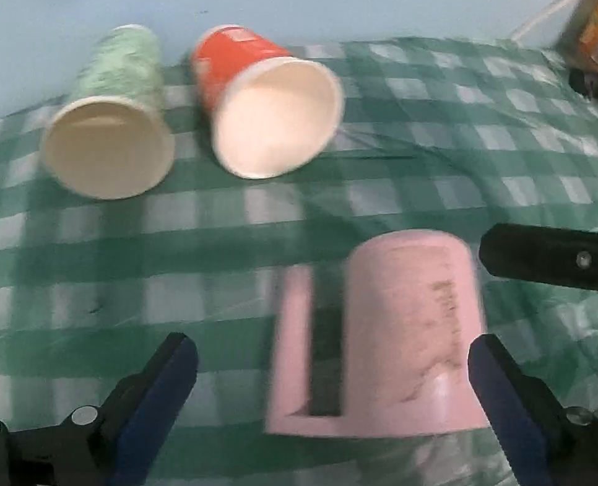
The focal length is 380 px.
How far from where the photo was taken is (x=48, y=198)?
0.247m

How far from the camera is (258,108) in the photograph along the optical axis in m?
0.264

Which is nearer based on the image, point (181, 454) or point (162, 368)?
point (162, 368)

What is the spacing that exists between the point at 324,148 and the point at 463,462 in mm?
240

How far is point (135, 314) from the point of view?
0.709 feet

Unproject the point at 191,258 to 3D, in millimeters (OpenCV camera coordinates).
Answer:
(-69, 10, 236)

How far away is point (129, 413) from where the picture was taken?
0.074 meters

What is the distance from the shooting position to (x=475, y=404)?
13.6cm

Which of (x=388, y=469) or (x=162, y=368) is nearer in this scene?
(x=162, y=368)

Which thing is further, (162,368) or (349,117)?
(349,117)

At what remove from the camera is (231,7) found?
29.0 centimetres

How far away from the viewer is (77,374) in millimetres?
195

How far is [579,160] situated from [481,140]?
0.124m

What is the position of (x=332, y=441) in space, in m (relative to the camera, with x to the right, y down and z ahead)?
(0.017, 0.111, 0.192)

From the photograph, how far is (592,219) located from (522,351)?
0.530 ft

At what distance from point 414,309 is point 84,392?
0.194 metres

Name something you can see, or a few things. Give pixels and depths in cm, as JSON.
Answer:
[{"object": "green paper cup", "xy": [114, 118], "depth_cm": 23.0}, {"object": "green checked tablecloth", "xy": [24, 285], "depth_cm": 21.5}, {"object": "pink mug", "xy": [408, 341], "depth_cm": 15.4}, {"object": "red paper cup", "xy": [265, 106], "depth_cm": 26.5}]

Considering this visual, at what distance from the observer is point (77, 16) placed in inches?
9.53
